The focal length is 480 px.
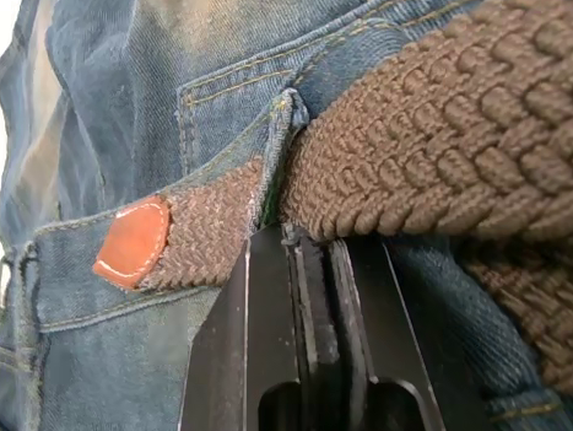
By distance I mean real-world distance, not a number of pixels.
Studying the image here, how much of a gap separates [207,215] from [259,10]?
5.3 cm

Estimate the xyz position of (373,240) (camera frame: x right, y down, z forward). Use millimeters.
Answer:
(13, 4, 74)

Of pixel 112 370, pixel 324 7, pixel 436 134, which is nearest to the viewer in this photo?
pixel 436 134

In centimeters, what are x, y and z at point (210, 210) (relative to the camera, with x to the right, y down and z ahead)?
(-1.9, -0.1, 12.2)

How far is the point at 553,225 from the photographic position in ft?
0.182

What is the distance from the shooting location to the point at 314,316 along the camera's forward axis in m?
0.066

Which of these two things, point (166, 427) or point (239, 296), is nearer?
point (239, 296)

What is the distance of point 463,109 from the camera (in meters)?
0.061

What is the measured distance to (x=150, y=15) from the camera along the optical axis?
0.492ft

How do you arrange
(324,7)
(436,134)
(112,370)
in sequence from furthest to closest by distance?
(112,370)
(324,7)
(436,134)

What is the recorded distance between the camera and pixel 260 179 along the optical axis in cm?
10.5

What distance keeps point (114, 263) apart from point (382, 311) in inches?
4.28

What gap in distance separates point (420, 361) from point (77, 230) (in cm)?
14.7

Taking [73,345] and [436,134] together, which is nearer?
[436,134]

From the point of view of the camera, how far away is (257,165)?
0.114 m

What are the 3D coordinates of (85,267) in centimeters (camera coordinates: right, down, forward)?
(-7.0, 1.8, 16.6)

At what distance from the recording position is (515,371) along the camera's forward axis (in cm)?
6.8

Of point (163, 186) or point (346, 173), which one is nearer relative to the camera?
point (346, 173)

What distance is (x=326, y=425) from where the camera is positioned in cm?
6.3

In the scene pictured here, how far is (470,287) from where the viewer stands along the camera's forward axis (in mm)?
71

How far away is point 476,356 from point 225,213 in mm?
67

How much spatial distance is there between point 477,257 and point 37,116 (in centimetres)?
29.4
